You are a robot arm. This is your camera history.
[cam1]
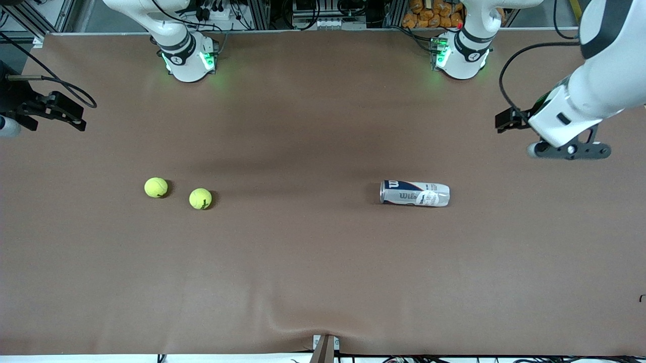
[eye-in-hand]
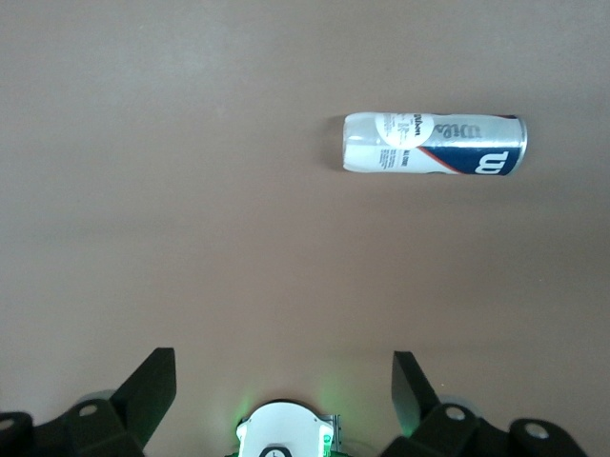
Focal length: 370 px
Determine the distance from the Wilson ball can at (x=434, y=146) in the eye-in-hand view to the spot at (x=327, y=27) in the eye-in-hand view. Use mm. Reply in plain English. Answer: A string stretched from the Wilson ball can at (x=434, y=146) in the eye-in-hand view to the spot at (x=327, y=27) in the eye-in-hand view would measure 200 mm.
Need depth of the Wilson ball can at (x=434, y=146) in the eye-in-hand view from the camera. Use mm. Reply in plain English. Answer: The camera sees the Wilson ball can at (x=434, y=146) in the eye-in-hand view at a depth of 436 mm.
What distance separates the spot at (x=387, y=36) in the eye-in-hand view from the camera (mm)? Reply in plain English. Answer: The distance from the camera to the spot at (x=387, y=36) in the eye-in-hand view comes out to 459 mm.
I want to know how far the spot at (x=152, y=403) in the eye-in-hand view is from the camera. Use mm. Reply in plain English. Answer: The spot at (x=152, y=403) in the eye-in-hand view is at a depth of 129 mm.
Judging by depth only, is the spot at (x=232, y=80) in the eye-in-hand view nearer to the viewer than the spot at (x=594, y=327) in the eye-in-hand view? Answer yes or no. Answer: Yes
